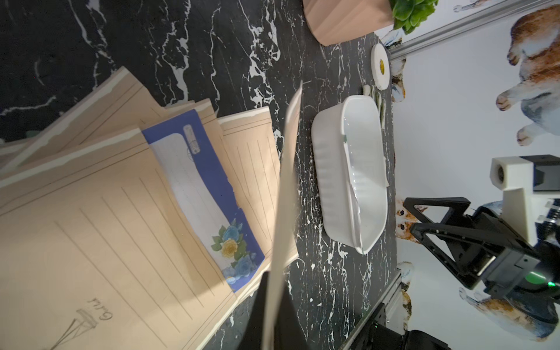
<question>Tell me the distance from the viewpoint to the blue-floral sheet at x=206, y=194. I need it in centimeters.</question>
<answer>Approx. 17.6 cm.</answer>
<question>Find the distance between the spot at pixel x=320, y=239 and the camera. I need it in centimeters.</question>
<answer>Approx. 34.8 cm.</answer>
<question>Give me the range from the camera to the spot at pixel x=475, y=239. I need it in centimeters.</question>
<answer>Approx. 21.4 cm.</answer>
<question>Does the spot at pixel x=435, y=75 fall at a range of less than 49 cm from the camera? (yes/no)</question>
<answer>No.</answer>
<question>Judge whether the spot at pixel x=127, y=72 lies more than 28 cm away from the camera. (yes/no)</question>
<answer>No.</answer>
